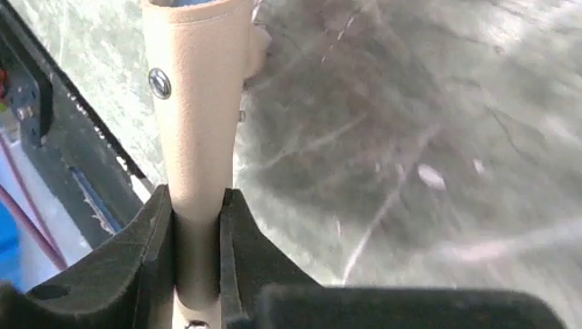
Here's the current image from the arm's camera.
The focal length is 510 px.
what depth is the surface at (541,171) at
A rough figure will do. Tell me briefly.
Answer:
The depth of the surface at (541,171) is 14 centimeters.
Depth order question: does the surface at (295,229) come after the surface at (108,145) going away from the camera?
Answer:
No.
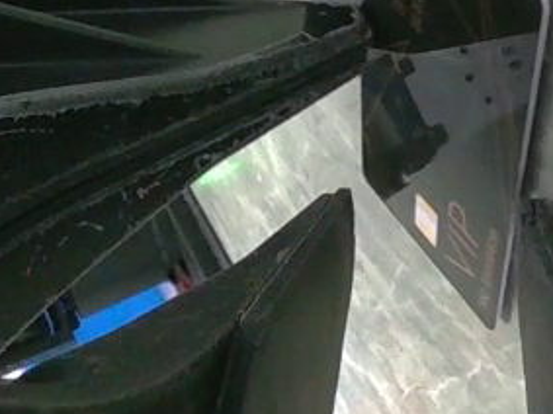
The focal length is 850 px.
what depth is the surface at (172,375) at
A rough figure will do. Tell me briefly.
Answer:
The depth of the surface at (172,375) is 7 centimeters.
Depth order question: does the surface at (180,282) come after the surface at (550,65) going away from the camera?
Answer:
Yes.
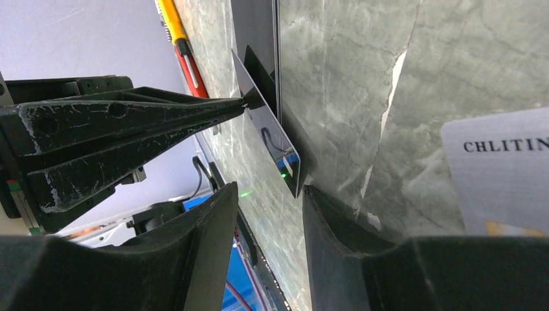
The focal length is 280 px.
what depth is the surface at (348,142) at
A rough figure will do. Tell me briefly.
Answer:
The depth of the surface at (348,142) is 10 centimeters.
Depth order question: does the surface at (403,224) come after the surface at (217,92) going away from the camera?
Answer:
No.
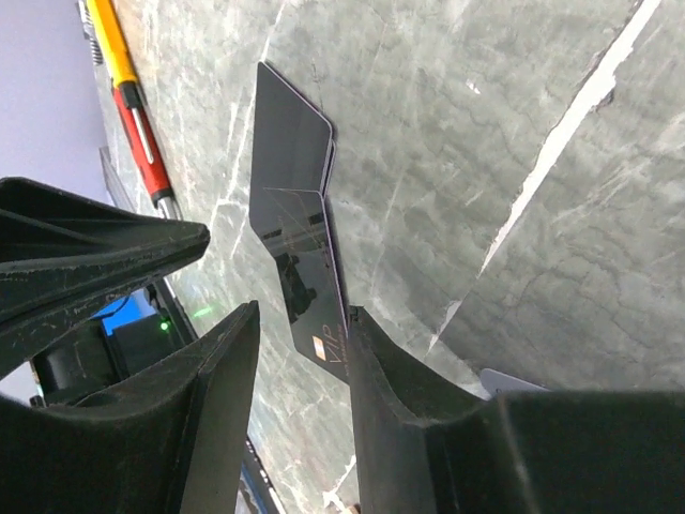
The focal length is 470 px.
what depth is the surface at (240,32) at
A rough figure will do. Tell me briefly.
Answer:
The depth of the surface at (240,32) is 19 centimeters.
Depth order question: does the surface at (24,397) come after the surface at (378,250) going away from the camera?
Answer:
Yes.
